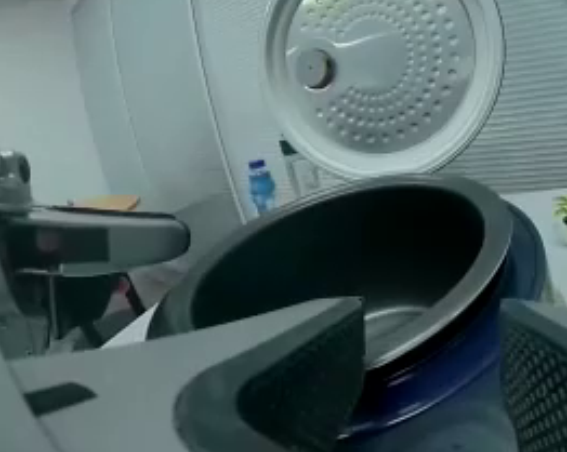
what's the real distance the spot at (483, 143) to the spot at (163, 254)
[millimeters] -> Approx. 935 mm
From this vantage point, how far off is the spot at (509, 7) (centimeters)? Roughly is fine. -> Approx. 59 cm
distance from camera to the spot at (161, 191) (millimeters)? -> Approx. 2470 mm
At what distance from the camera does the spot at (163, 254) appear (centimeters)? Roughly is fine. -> Approx. 22 cm
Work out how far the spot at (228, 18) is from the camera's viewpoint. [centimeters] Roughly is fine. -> Approx. 134 cm
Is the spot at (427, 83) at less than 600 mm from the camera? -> Yes
